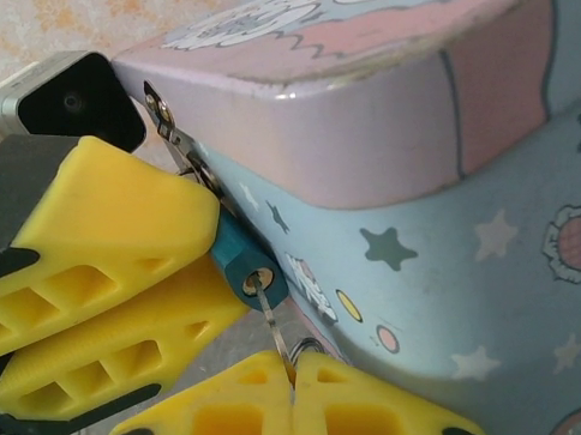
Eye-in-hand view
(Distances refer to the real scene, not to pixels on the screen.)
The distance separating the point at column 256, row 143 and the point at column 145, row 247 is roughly forty-three millimetres.
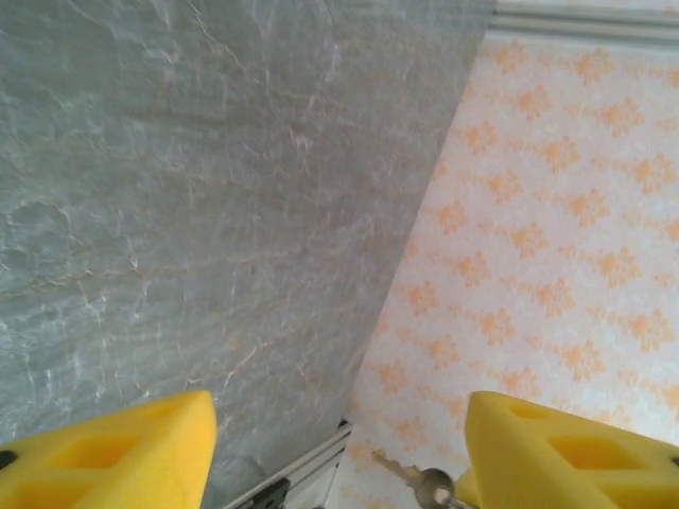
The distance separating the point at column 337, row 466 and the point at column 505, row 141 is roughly six hundred sixteen millimetres.
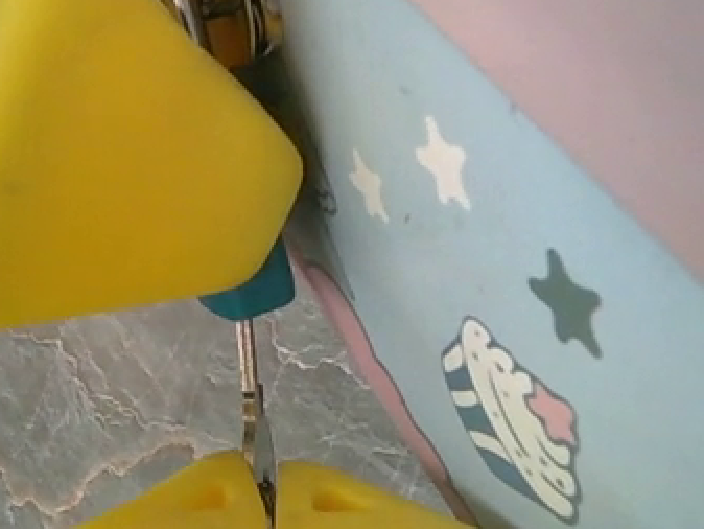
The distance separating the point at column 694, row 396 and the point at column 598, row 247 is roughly ten millimetres.
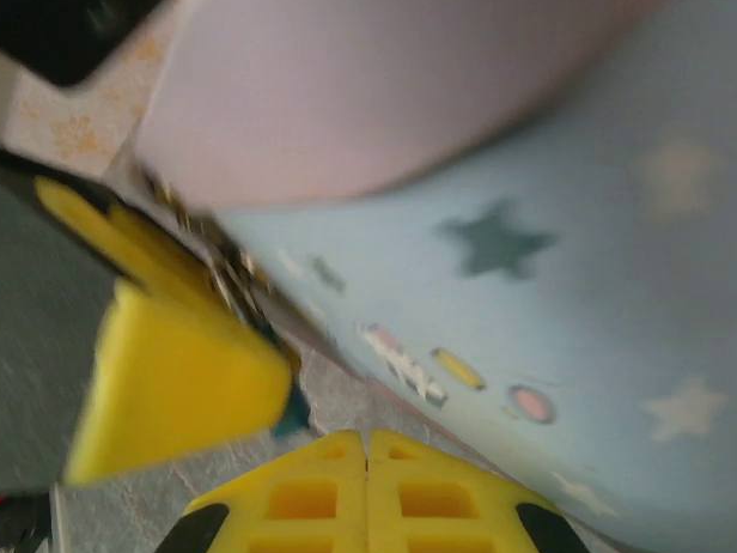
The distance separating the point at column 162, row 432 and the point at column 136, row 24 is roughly one hundred three millimetres.
